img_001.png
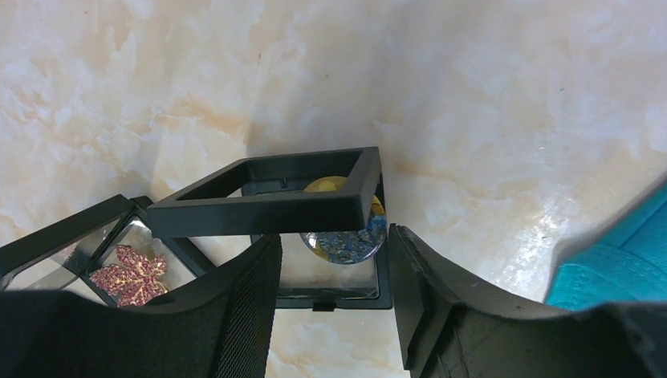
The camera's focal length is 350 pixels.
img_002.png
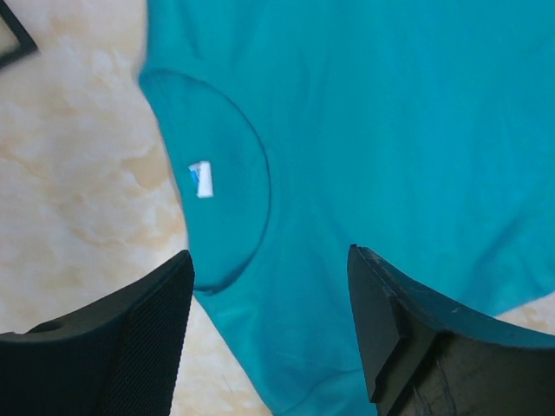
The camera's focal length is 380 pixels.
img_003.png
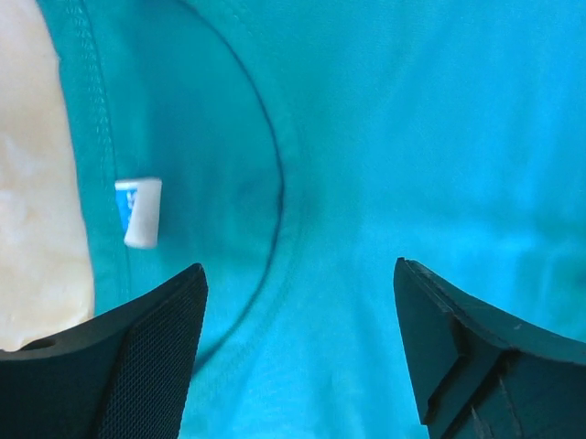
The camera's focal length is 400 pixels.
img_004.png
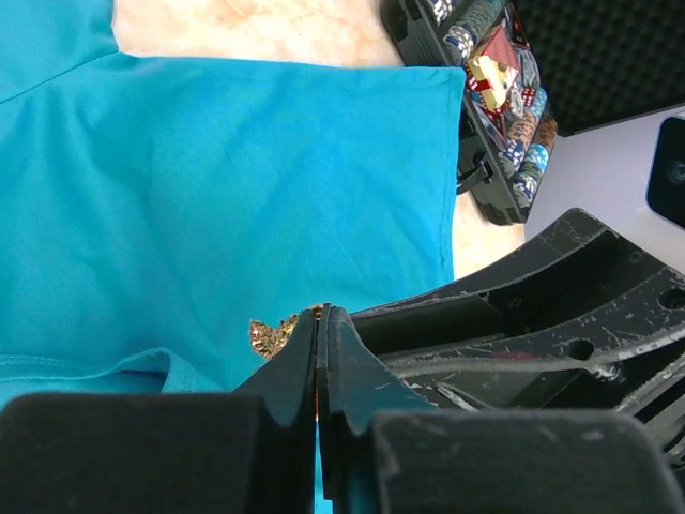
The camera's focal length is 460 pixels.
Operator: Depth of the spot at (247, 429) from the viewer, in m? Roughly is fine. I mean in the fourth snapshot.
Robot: 0.03 m
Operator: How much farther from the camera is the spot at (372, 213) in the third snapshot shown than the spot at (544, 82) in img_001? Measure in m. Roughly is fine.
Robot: 0.05 m
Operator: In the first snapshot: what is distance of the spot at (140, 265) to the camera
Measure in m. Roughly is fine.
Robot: 0.19 m
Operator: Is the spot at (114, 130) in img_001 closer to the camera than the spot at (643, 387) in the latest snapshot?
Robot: no
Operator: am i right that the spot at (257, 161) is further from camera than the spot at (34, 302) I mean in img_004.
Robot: yes
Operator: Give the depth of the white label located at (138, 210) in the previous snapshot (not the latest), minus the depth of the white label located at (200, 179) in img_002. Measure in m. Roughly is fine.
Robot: -0.14 m
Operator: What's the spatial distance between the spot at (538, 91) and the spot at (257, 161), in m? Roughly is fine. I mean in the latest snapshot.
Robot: 0.49 m
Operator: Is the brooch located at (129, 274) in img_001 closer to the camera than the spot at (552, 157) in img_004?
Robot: yes
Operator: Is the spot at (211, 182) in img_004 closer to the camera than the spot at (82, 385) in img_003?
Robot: no
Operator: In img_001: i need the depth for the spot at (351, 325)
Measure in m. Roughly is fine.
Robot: 0.19 m
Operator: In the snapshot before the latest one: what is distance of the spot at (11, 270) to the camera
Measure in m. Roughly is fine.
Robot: 0.14 m
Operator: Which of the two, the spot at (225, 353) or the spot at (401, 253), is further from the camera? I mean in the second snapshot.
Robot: the spot at (401, 253)
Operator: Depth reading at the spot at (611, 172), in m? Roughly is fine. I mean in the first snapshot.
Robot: 0.14 m
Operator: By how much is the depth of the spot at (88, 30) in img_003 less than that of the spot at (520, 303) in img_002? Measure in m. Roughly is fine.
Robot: 0.30 m
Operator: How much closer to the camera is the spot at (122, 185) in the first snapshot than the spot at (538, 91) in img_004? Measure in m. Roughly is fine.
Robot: 0.48 m
